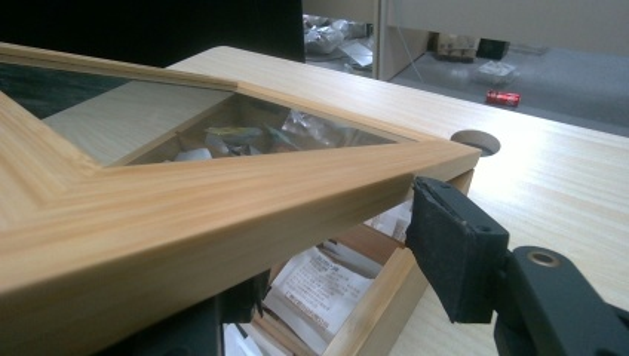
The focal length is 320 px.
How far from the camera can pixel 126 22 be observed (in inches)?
36.77

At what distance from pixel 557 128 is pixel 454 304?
14.74 inches

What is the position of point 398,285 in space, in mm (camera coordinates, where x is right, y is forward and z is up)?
(40, 152, -51)

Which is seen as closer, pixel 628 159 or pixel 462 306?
pixel 462 306

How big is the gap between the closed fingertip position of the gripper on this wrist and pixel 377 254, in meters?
0.086

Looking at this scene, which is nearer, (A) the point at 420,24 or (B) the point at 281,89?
(B) the point at 281,89

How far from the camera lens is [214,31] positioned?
1167 millimetres

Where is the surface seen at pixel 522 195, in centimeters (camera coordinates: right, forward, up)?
(18.5, 28.4, -1.5)

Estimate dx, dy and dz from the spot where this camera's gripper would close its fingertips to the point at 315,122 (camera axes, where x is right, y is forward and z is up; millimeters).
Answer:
(-8, 156, 53)

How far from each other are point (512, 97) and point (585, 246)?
155.5 cm

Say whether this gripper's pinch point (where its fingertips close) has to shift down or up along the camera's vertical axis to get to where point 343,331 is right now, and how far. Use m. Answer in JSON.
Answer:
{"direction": "down", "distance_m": 0.059}

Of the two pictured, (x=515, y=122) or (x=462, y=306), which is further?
(x=515, y=122)

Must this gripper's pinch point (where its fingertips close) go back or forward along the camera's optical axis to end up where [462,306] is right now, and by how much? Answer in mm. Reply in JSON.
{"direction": "back", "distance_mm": 38}

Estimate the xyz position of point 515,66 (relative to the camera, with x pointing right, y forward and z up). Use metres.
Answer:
(1.169, 1.858, 0.650)

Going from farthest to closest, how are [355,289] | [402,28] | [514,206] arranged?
1. [402,28]
2. [514,206]
3. [355,289]

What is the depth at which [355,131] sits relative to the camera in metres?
0.252

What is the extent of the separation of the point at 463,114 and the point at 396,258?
0.292 m

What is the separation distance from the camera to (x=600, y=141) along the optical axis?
33.0 cm

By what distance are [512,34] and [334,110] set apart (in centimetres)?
144.8

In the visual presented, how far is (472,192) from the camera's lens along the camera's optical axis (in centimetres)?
29.3

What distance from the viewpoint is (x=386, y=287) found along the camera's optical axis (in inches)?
5.97

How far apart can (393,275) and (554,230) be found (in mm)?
180

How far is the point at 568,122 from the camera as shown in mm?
1406

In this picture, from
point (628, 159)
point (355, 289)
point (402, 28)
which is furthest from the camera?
point (402, 28)

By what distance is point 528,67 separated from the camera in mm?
1827

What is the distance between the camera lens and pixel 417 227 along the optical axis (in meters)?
0.094

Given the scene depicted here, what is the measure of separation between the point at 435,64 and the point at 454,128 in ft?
5.926
